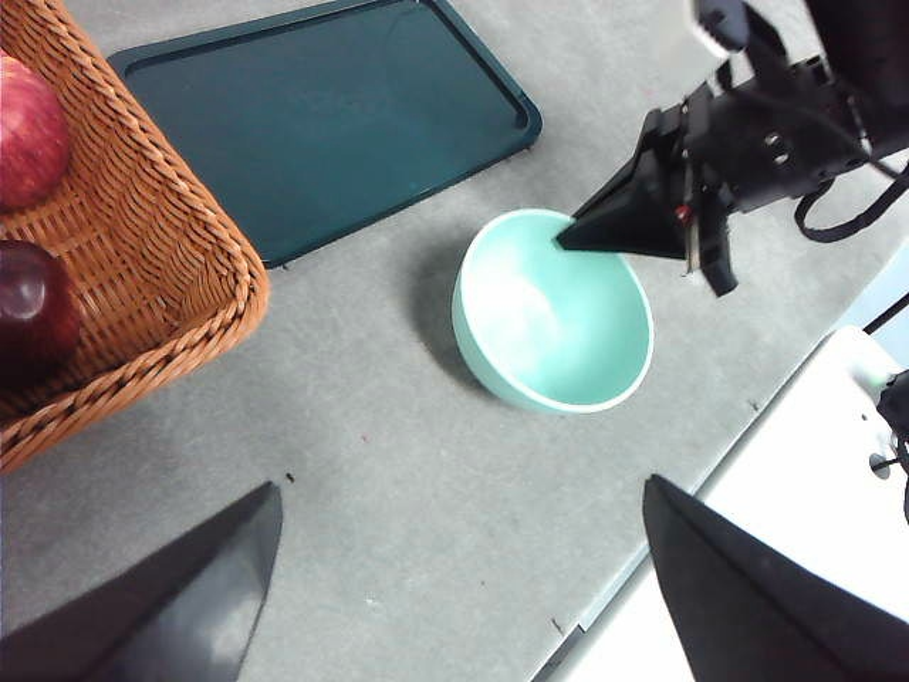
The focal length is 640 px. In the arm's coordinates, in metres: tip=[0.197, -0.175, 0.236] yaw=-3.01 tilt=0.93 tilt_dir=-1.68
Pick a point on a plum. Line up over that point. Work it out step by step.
Plum: pixel (29, 306)
Where the gripper would land: (327, 634)
Gap right in the image ≈ -0.137 m
Gap up in the image ≈ 0.106 m
Image right, in the arm's axes = (cos(yaw), sin(yaw)) = (cos(-3.01), sin(-3.01)) = (-0.991, -0.131)
Image up, in the arm's axes = (-sin(yaw), cos(yaw)) = (0.131, -0.991)
Move = gap right × image right + gap up × image up = -0.137 × (-0.991, -0.131) + 0.106 × (0.131, -0.991) = (0.150, -0.087) m
Goal = tip + move = (0.197, -0.175) + (0.150, -0.087) = (0.347, -0.262) m
Length of the move = √(0.150² + (-0.087)²) = 0.173 m
Lined up before the move (within 0.02 m)? 0.173 ≥ 0.02, so no
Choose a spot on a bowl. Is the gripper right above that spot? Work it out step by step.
Bowl: pixel (547, 320)
Where the gripper would land: (327, 634)
Gap right in the image ≈ 0.120 m
Gap up in the image ≈ 0.188 m
Image right, in the arm's axes = (cos(yaw), sin(yaw)) = (cos(-3.01), sin(-3.01)) = (-0.991, -0.131)
Image up, in the arm's axes = (-sin(yaw), cos(yaw)) = (0.131, -0.991)
Move = gap right × image right + gap up × image up = 0.120 × (-0.991, -0.131) + 0.188 × (0.131, -0.991) = (-0.094, -0.202) m
Goal = tip + move = (0.197, -0.175) + (-0.094, -0.202) = (0.103, -0.377) m
Length of the move = √((-0.094)² + (-0.202)²) = 0.223 m
Lined up (within 0.02 m)? 0.223 ≥ 0.02, so no
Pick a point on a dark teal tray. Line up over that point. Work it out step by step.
Dark teal tray: pixel (327, 114)
Where the gripper would land: (327, 634)
Gap right in the image ≈ -0.036 m
Gap up in the image ≈ 0.311 m
Image right, in the arm's axes = (cos(yaw), sin(yaw)) = (cos(-3.01), sin(-3.01)) = (-0.991, -0.131)
Image up, in the arm's axes = (-sin(yaw), cos(yaw)) = (0.131, -0.991)
Move = gap right × image right + gap up × image up = -0.036 × (-0.991, -0.131) + 0.311 × (0.131, -0.991) = (0.076, -0.303) m
Goal = tip + move = (0.197, -0.175) + (0.076, -0.303) = (0.273, -0.478) m
Length of the move = √(0.076² + (-0.303)²) = 0.312 m
Lined up before the move (within 0.02 m)? 0.312 ≥ 0.02, so no
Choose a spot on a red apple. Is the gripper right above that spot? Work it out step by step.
Red apple: pixel (22, 142)
Where the gripper would land: (327, 634)
Gap right in the image ≈ -0.161 m
Gap up in the image ≈ 0.180 m
Image right, in the arm's axes = (cos(yaw), sin(yaw)) = (cos(-3.01), sin(-3.01)) = (-0.991, -0.131)
Image up, in the arm's axes = (-sin(yaw), cos(yaw)) = (0.131, -0.991)
Move = gap right × image right + gap up × image up = -0.161 × (-0.991, -0.131) + 0.180 × (0.131, -0.991) = (0.183, -0.157) m
Goal = tip + move = (0.197, -0.175) + (0.183, -0.157) = (0.380, -0.332) m
Length of the move = √(0.183² + (-0.157)²) = 0.241 m
Lined up (within 0.02 m)? 0.241 ≥ 0.02, so no
